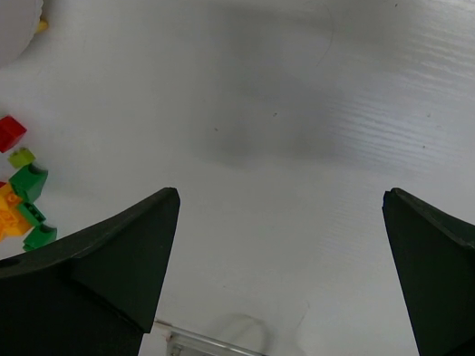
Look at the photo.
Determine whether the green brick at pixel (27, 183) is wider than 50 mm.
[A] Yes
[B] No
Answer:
B
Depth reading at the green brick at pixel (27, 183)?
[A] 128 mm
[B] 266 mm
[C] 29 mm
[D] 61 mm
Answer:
B
